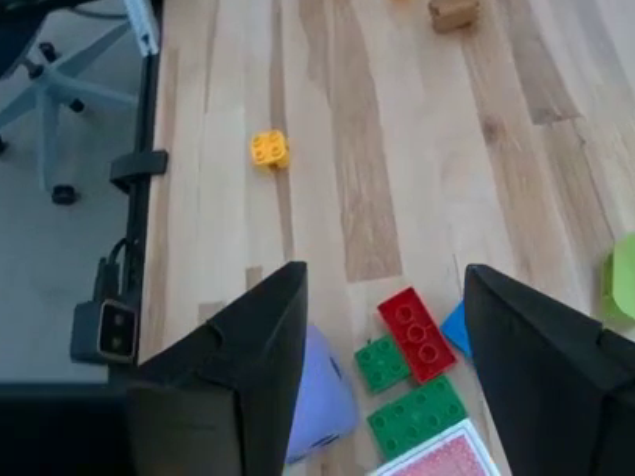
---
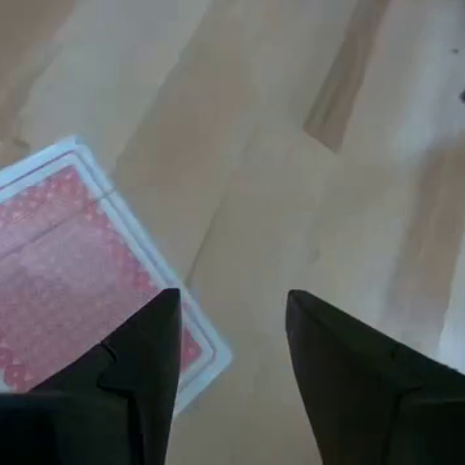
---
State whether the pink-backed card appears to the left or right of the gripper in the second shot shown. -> left
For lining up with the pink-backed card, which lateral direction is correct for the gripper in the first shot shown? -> right
